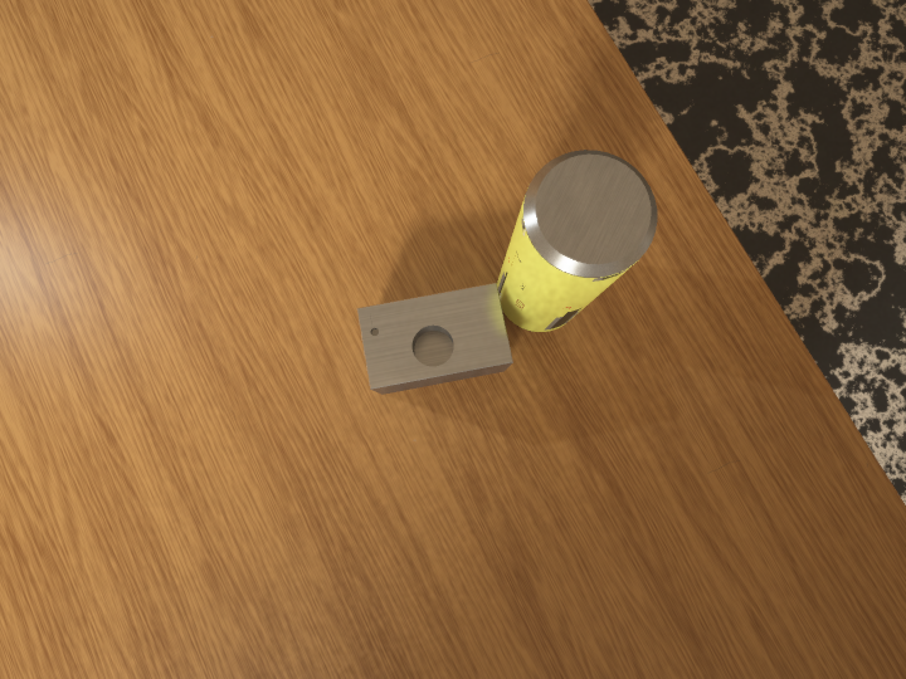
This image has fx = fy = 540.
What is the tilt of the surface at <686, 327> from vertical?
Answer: 90 deg
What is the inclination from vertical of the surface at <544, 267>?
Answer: 1 deg
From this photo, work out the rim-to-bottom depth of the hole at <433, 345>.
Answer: 1.6 centimeters
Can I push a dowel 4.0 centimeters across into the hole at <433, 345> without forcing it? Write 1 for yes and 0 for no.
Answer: 0
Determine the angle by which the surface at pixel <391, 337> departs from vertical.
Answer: 90 deg
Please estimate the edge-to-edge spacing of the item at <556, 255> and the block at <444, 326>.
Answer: 0.5 centimeters
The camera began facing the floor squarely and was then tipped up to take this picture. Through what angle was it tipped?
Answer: 9 deg
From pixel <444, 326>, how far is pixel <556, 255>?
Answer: 9.4 centimeters
